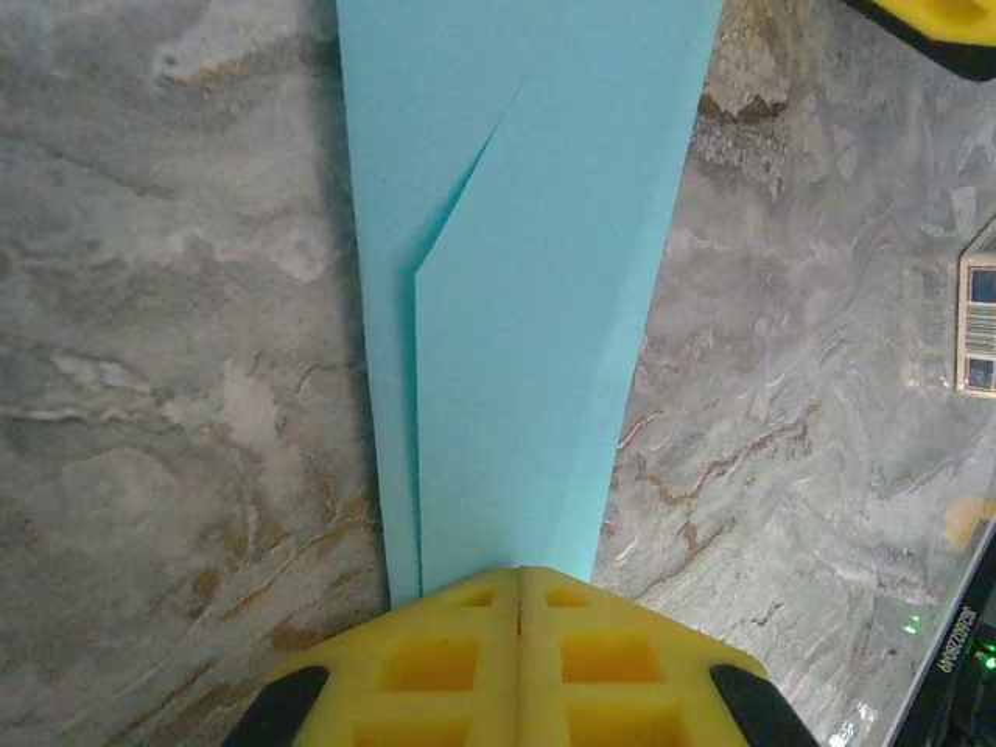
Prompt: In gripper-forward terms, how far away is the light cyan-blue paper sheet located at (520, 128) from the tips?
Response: Around 0.017 m forward.

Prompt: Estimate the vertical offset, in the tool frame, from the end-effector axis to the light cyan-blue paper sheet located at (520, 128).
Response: You'd move 0.066 m up.

